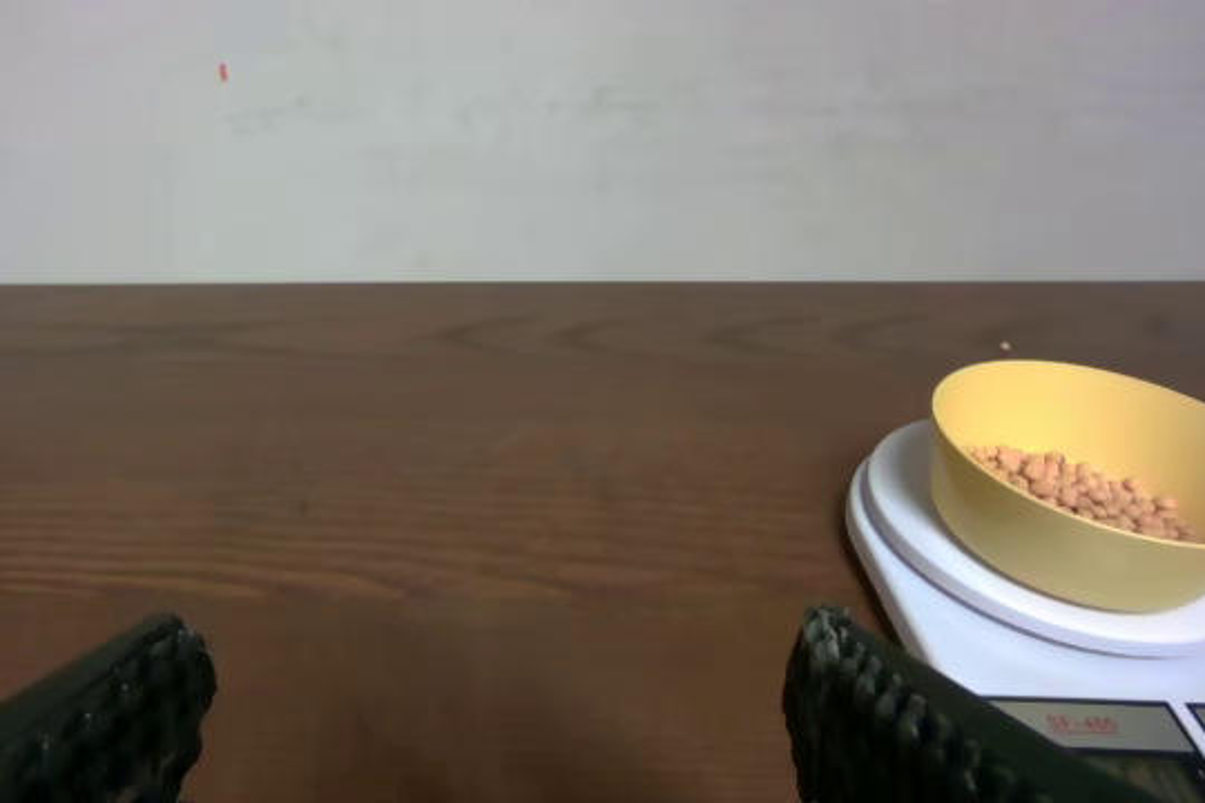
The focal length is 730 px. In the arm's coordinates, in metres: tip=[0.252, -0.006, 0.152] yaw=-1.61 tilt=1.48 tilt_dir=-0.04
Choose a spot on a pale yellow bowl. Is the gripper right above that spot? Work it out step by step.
Pale yellow bowl: pixel (1032, 404)
Going straight down, the gripper lands: below the picture
Offset right in the picture ≈ 0.241 m
Offset up in the picture ≈ 0.217 m
Picture right, in the arm's axes = (cos(yaw), sin(yaw)) = (cos(-1.61), sin(-1.61)) = (-0.039, -0.999)
Picture up, in the arm's axes = (-sin(yaw), cos(yaw)) = (0.999, -0.039)
Move = offset right × picture right + offset up × picture up = 0.241 × (-0.039, -0.999) + 0.217 × (0.999, -0.039) = (0.207, -0.249) m
Goal = tip + move = (0.252, -0.006) + (0.207, -0.249) = (0.459, -0.255) m
Distance to move = √(0.207² + (-0.249)²) = 0.324 m
Lined up (within 0.02 m)? 0.324 ≥ 0.02, so no
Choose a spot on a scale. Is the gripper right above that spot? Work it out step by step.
Scale: pixel (1096, 672)
Going straight down, the gripper lands: below the picture
Offset right in the picture ≈ 0.214 m
Offset up in the picture ≈ 0.107 m
Picture right, in the arm's axes = (cos(yaw), sin(yaw)) = (cos(-1.61), sin(-1.61)) = (-0.039, -0.999)
Picture up, in the arm's axes = (-sin(yaw), cos(yaw)) = (0.999, -0.039)
Move = offset right × picture right + offset up × picture up = 0.214 × (-0.039, -0.999) + 0.107 × (0.999, -0.039) = (0.099, -0.218) m
Goal = tip + move = (0.252, -0.006) + (0.099, -0.218) = (0.351, -0.224) m
Distance to move = √(0.099² + (-0.218)²) = 0.239 m
Lined up (within 0.02 m)? 0.239 ≥ 0.02, so no
